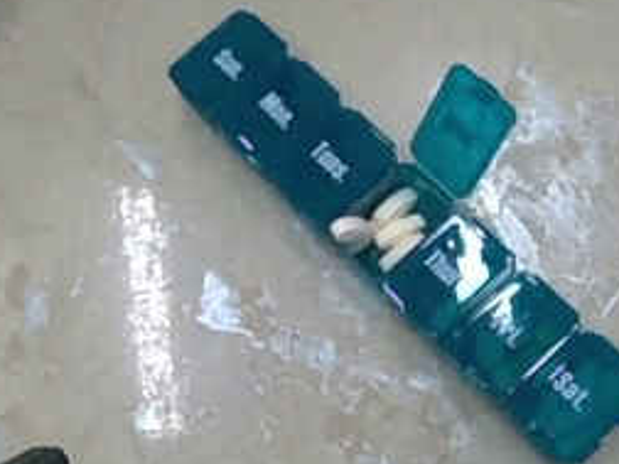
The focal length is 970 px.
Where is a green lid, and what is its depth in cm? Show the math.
Pixel: (467, 126)
Edges: (428, 111), (494, 154)
Size in the image = sqrt((494 - 428)^2 + (154 - 111)^2) = 79 px
Actual size ≈ 2.7 cm
Depth = focal length * actual size / size in the image = 970 * 2.7 / 79 = 33.2 cm
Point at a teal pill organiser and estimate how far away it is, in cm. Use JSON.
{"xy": [499, 322], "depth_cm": 31.2}
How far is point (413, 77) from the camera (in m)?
0.364
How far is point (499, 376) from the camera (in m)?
0.308
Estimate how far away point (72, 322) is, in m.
0.352
